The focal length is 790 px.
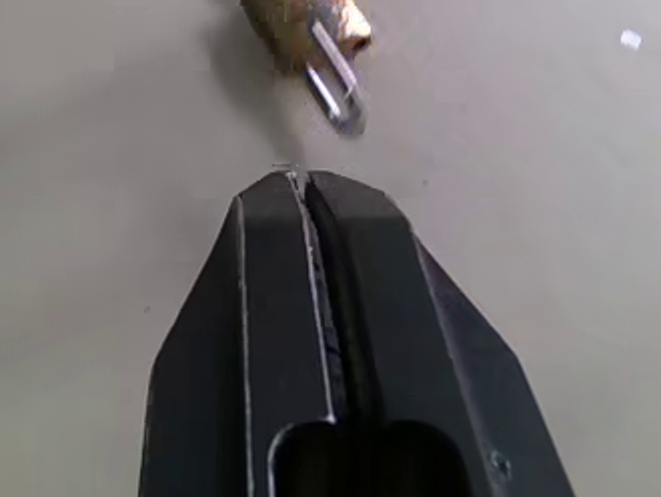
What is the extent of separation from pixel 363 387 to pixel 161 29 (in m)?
0.14

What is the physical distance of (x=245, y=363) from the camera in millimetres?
65

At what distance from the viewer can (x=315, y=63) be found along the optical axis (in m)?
0.18

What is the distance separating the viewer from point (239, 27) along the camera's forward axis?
7.29 inches

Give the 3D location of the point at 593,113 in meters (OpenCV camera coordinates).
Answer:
(0.065, -0.034, 0.203)

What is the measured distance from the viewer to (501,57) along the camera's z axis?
0.666 ft

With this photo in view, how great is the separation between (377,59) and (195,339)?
13.9 centimetres

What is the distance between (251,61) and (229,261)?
119mm

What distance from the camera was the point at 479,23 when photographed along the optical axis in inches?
8.07

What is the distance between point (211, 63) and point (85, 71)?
1.15 inches

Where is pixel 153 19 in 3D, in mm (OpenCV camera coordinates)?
(-42, -54, 180)

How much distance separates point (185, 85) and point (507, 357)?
0.410 ft

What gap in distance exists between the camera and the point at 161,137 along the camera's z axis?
6.71 inches

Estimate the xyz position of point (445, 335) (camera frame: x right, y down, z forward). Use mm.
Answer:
(9, 7, 69)

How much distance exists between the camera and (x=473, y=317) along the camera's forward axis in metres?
0.07

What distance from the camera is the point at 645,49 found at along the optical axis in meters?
0.21

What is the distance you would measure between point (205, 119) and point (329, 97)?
30 mm

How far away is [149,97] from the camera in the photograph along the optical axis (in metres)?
0.17
